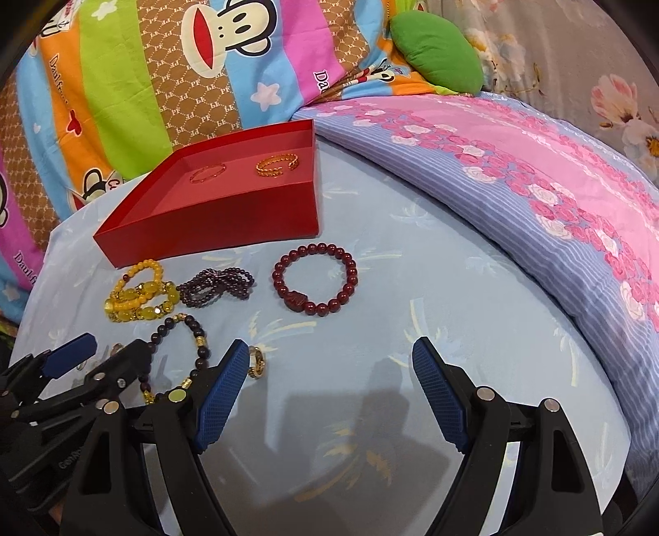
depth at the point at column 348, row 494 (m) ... 0.09
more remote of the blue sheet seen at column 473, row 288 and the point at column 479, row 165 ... point at column 479, row 165
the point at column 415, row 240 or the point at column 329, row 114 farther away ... point at column 329, row 114
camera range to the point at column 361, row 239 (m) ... 0.20
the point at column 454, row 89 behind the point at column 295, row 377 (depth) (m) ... 0.41
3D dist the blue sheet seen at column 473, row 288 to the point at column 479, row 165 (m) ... 0.15
